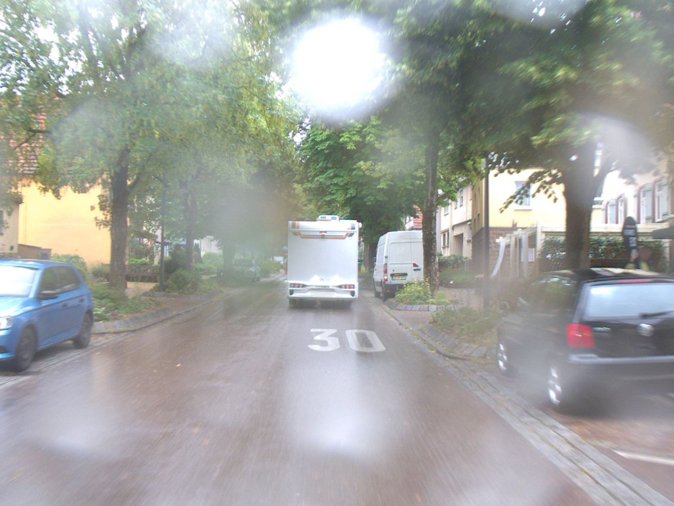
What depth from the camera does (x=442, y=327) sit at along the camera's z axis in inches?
590

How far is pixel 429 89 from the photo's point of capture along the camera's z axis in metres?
11.2

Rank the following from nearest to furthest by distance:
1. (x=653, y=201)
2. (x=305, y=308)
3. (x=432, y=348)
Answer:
1. (x=432, y=348)
2. (x=305, y=308)
3. (x=653, y=201)

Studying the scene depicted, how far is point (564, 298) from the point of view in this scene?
754 centimetres

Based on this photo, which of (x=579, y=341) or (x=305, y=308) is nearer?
(x=579, y=341)

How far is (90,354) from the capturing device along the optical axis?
39.6 feet

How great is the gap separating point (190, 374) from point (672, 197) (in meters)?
19.1

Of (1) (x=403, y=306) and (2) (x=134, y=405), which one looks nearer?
(2) (x=134, y=405)

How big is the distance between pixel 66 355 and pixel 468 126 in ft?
24.9

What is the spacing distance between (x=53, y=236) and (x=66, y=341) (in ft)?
107

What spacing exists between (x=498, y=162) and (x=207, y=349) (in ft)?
19.7

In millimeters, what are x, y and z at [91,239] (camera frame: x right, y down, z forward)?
(-13785, -739, 42369)

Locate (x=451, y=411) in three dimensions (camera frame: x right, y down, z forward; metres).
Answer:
(1.17, 1.55, 7.68)

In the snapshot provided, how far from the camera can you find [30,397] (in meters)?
8.42

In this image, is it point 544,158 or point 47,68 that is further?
point 47,68

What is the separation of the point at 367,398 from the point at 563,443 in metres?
2.22

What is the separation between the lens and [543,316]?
759 cm

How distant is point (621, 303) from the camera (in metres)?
7.48

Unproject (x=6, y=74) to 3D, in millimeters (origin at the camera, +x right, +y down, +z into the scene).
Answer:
(-7877, -4053, 17989)

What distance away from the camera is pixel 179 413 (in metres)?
7.53

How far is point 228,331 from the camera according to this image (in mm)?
15928

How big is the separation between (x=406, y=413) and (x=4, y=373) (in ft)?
19.4

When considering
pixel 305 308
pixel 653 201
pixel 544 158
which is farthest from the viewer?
pixel 653 201
